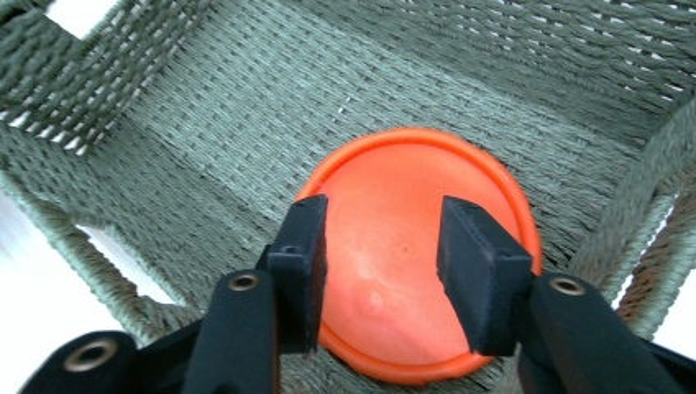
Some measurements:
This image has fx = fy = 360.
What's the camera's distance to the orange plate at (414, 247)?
8.7 inches
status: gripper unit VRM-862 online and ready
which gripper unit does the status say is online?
VRM-862
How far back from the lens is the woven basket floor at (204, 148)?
11.8 inches
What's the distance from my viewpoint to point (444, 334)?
8.0 inches
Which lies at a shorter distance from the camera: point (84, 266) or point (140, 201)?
point (84, 266)
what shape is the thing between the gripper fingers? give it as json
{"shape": "round"}
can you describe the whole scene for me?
a black two-fingered gripper is reaching down into a grey-green woven basket. a round orange disc with a raised rim lies in the basket, with the gripper's fingers over it. bits of a bright white surface show around and through the basket.
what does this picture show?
a black gripper held over a round orange disc inside a grey-green woven basket.
